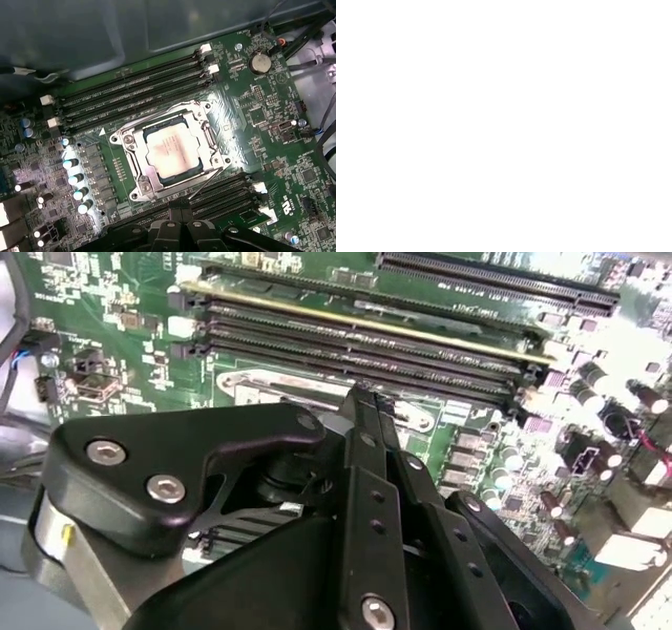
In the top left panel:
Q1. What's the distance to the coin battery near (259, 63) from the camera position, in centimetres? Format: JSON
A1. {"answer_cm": 20.5}

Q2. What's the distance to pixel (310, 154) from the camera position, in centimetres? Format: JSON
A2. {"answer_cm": 21.0}

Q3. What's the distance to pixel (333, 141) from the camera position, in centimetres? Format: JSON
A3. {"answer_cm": 22.6}

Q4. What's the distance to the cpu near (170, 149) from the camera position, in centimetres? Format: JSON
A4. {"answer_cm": 19.0}

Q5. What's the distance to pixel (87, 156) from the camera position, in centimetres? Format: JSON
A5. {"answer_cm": 18.8}

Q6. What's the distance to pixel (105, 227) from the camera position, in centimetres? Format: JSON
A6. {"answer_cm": 18.7}

